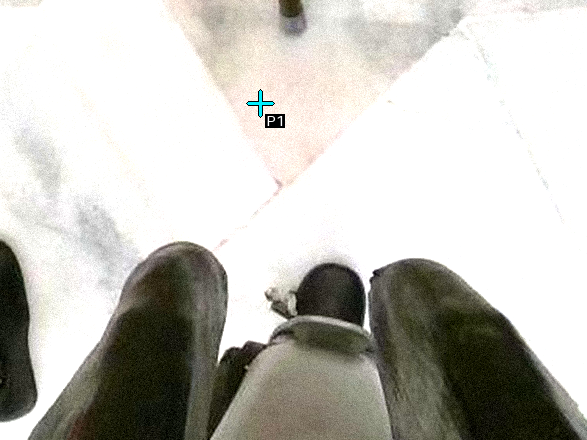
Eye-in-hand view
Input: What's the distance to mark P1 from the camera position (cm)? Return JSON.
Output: {"value_cm": 63.3}
